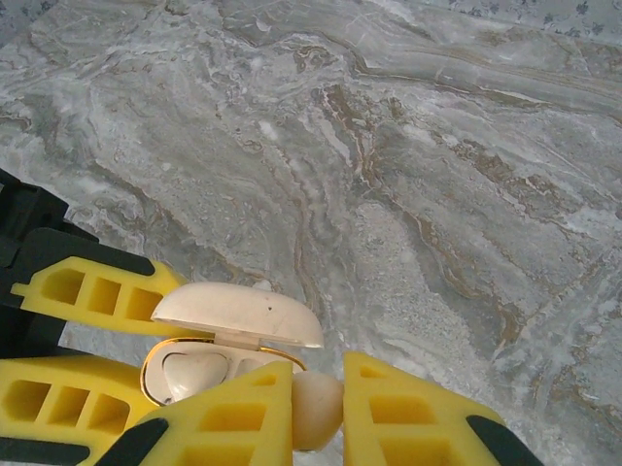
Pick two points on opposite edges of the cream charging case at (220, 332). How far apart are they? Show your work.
Real size ≈ 5.1 cm
Endpoints: (151, 350), (311, 311)
Size in the image = sqrt((311 - 151)^2 + (350 - 311)^2) = 165 px
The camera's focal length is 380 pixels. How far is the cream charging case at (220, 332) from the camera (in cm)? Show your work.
Depth = focal length * real size / size in the image = 380 * 5.1 / 165 = 11.7 cm
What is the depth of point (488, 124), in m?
0.381
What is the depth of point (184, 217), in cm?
36.8
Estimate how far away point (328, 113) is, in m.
0.410
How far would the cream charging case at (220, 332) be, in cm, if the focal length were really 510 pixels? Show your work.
Depth = focal length * real size / size in the image = 510 * 5.1 / 165 = 15.8 cm
